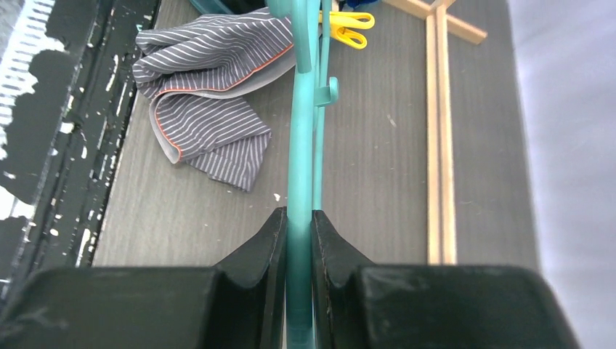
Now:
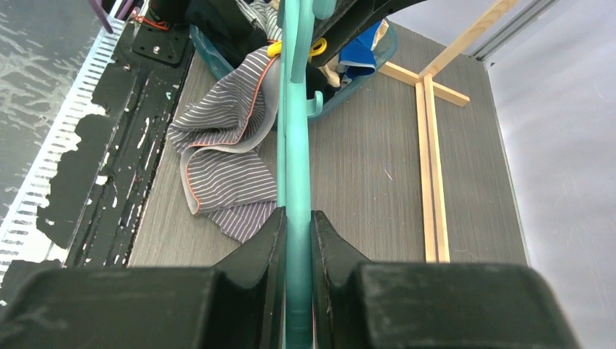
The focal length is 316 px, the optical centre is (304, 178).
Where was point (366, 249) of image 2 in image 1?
[365, 201]
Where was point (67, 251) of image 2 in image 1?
[33, 207]
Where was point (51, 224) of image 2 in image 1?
[11, 177]
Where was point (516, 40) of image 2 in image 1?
out of view
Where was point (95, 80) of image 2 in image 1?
[48, 7]
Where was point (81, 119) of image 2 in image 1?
[35, 56]
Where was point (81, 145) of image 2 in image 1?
[38, 87]
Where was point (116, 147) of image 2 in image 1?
[81, 89]
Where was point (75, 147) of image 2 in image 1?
[32, 90]
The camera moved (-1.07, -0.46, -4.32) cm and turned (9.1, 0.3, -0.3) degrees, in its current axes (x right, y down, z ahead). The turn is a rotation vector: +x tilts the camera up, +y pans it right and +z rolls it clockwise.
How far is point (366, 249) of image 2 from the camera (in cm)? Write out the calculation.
Match in image 1: (365, 201)
Lens distortion: small
Without the rotation = (365, 201) rotated by (-9.1, -0.3, 0.3) degrees = (365, 253)
Shift in y = 253 - 249 = 4 px, too small to triangulate
Depth ≈ 49.9 cm
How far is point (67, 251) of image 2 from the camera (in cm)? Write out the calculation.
Match in image 1: (33, 207)
Lens distortion: small
Without the rotation = (33, 207) rotated by (-9.1, -0.3, 0.3) degrees = (22, 258)
Shift in x = 22 - 67 = -45 px
Pixels from centre = 22 - 304 = -282 px
Depth = (focal length · move right - pixels from centre · move ahead) / shift = (316 · (-1.07) - (-282) · (-4.32)) / (-45) = (-338.12 - 1218.24) / (-45) = -1556.36 / (-45) = 34.6 cm
